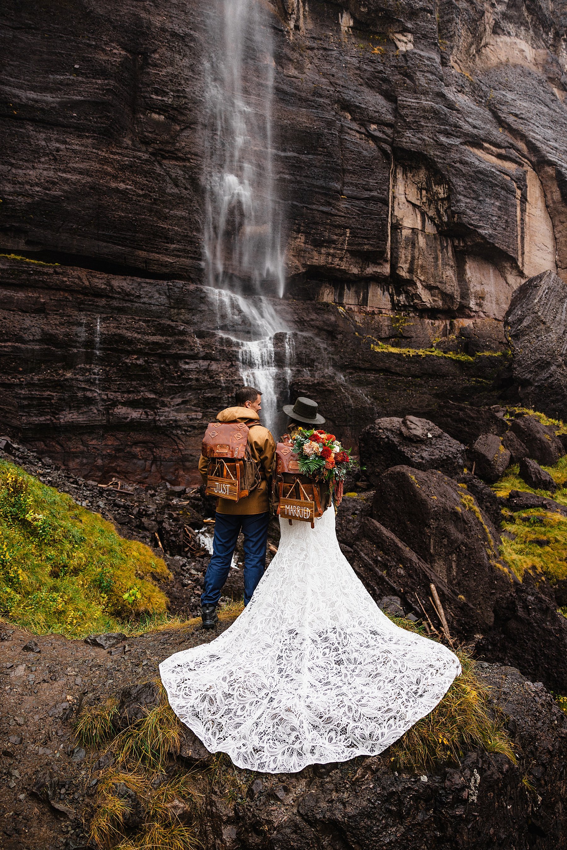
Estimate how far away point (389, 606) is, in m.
7.02
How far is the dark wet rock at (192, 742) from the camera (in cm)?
376.8
